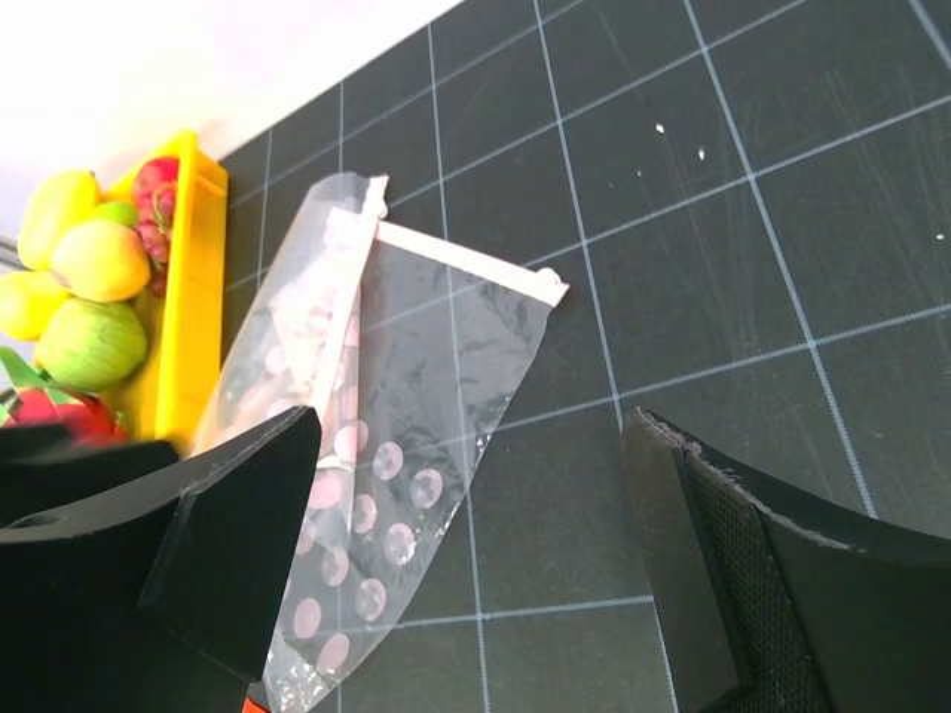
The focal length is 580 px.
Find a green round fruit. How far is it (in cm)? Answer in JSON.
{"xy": [94, 342], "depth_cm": 55.5}
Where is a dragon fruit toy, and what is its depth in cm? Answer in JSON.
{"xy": [34, 401], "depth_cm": 52.3}
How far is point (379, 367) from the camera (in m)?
0.438
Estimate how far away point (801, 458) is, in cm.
27.8
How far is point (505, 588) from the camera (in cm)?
33.4
